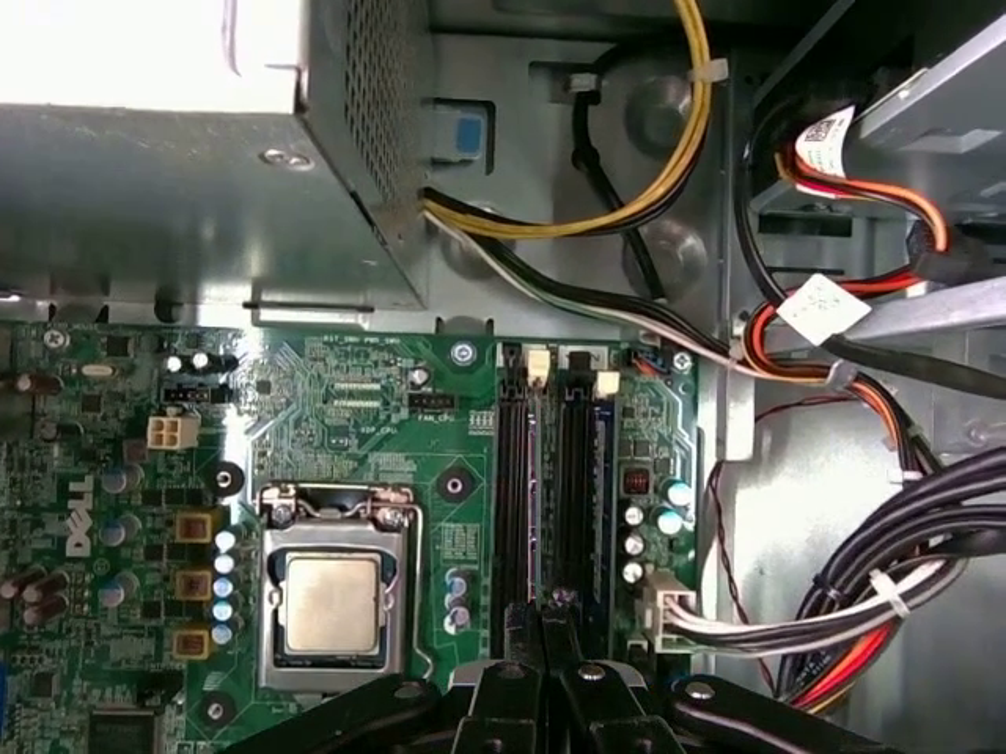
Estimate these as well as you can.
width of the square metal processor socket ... 3.1 cm.
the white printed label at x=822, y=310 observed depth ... 13.7 cm.
